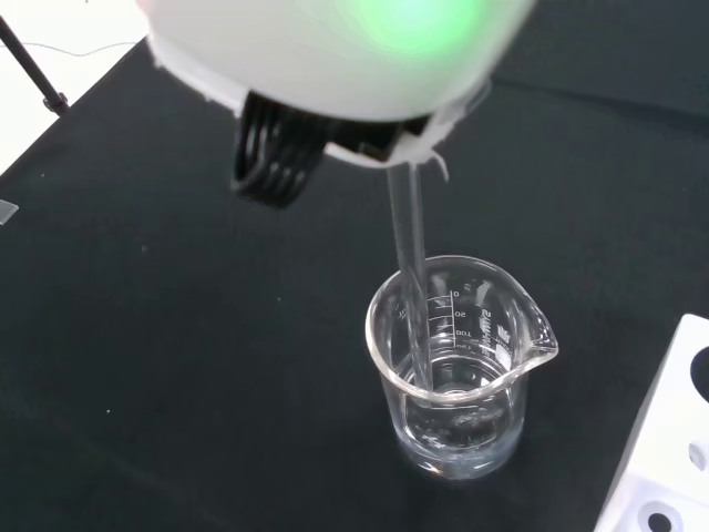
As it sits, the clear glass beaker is 99 millimeters tall.
